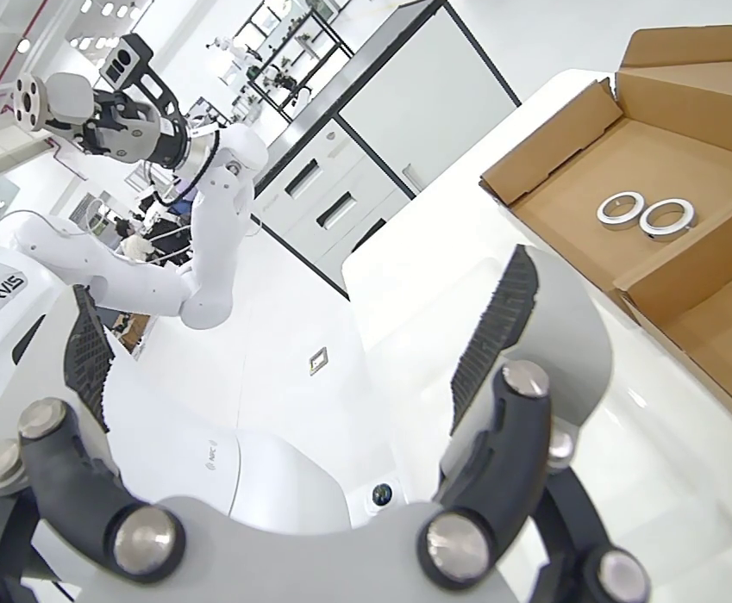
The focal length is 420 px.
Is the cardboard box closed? No, it is open.
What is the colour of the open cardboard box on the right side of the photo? Light brown
What depth does the camera see the spot at pixel (397, 71) at? 98 cm.
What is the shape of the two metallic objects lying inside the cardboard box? Each of the two objects is shaped like a circular ring.
